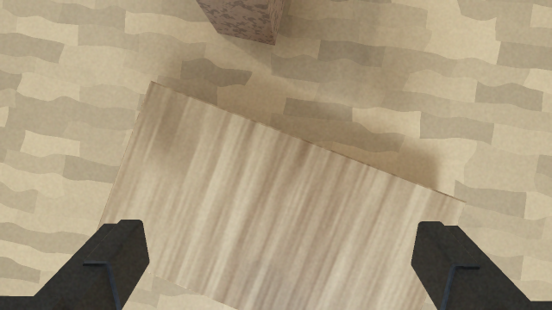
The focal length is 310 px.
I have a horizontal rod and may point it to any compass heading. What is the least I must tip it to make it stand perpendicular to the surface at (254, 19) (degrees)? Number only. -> 0
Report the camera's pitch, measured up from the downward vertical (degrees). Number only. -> 4
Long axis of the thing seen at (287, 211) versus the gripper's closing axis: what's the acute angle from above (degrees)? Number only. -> 21
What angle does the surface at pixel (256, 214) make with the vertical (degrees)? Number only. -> 90
